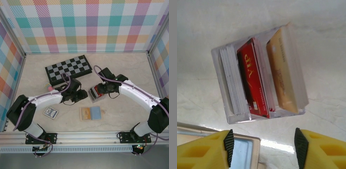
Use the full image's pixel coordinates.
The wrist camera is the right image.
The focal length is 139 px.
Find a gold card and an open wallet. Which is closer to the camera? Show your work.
Gold card: at (283, 75), depth ≈ 15.3 cm
Open wallet: at (244, 149), depth ≈ 22.7 cm
Comparison: 15.3 < 22.7
Answer: gold card
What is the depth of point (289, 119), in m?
0.22
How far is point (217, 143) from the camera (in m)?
0.07
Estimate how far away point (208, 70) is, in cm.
23.1
